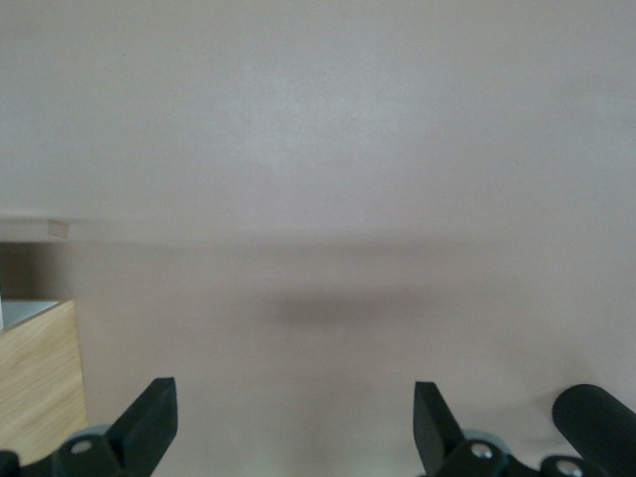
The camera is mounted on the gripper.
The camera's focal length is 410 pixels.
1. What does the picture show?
Two black gripper fingers in front of a plain, pale, slightly shiny surface, with a light wooden object at the left edge and a black rounded cylinder at the lower right.
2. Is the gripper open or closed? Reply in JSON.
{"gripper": "open"}
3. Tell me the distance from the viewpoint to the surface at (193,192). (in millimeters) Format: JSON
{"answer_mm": 571}
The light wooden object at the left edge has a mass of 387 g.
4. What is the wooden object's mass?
387 g
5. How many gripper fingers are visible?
Two
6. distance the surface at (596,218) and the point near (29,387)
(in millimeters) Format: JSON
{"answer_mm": 800}
